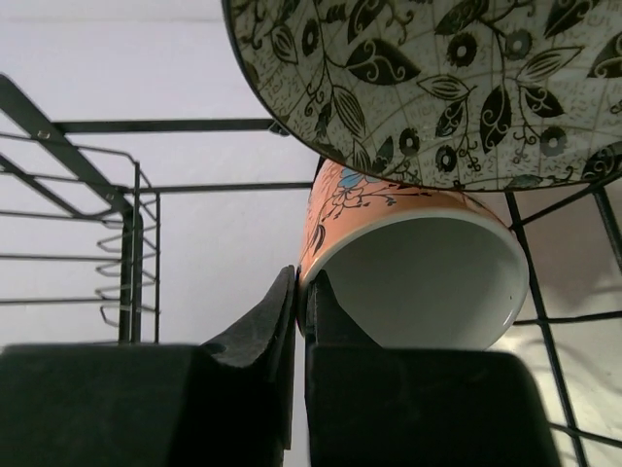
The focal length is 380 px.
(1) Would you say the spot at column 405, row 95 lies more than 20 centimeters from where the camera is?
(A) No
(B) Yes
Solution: (A)
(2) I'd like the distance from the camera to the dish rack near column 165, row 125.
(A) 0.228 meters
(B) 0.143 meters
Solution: (A)
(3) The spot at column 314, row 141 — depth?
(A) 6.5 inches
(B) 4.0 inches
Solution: (B)
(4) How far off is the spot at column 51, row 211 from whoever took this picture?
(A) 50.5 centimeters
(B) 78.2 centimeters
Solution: (A)
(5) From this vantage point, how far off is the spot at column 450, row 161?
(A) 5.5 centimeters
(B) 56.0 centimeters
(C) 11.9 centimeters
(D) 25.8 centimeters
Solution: (C)
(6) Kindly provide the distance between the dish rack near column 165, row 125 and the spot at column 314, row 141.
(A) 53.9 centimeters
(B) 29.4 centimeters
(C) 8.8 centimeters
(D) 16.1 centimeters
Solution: (D)
